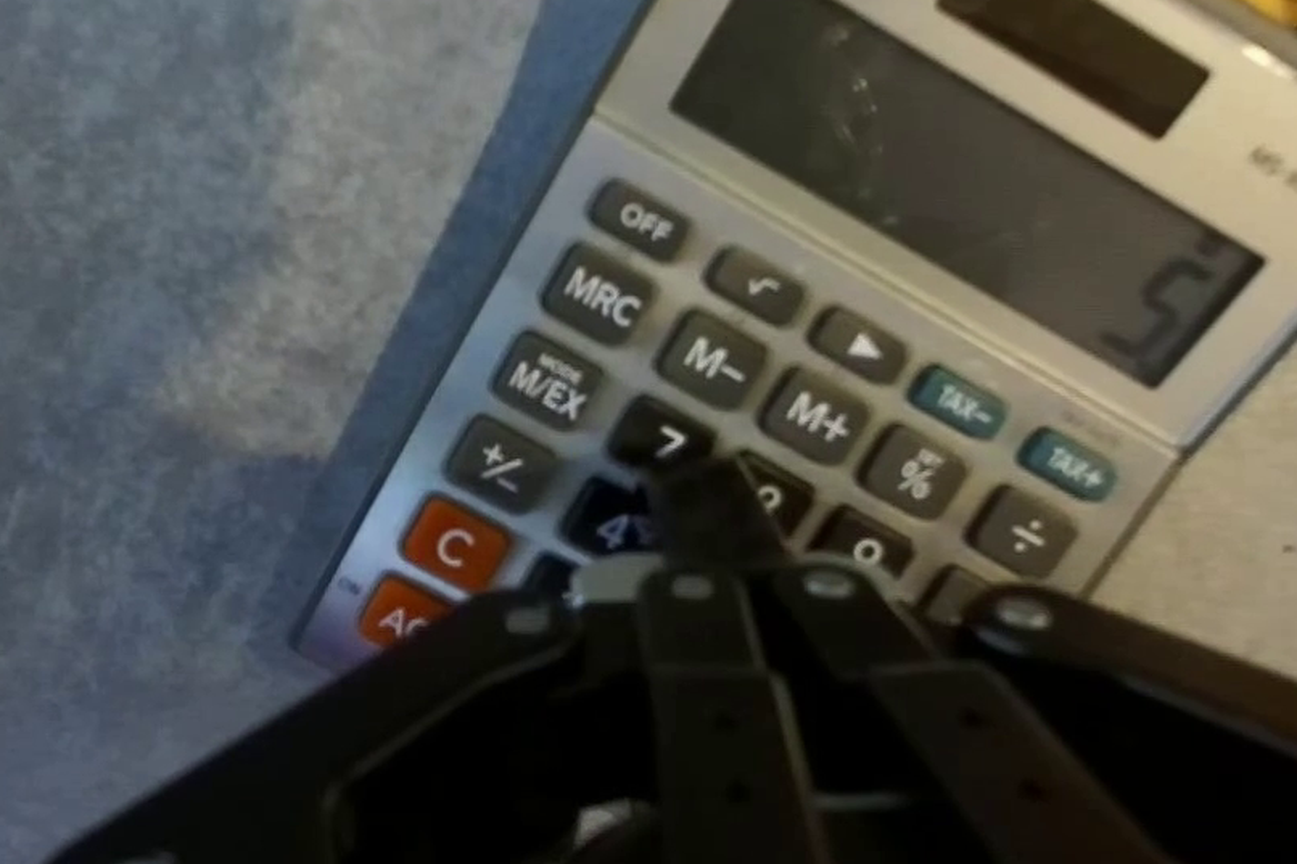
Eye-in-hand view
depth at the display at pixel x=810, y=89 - 6 in.
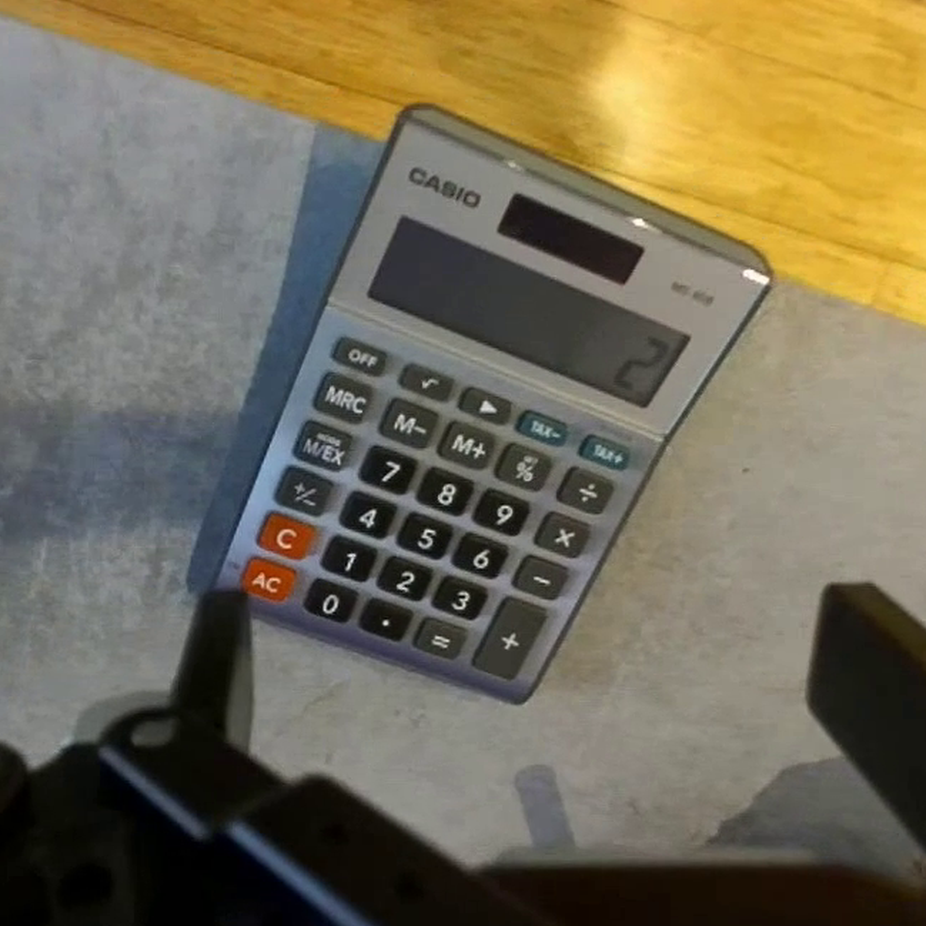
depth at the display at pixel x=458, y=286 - 11 in.
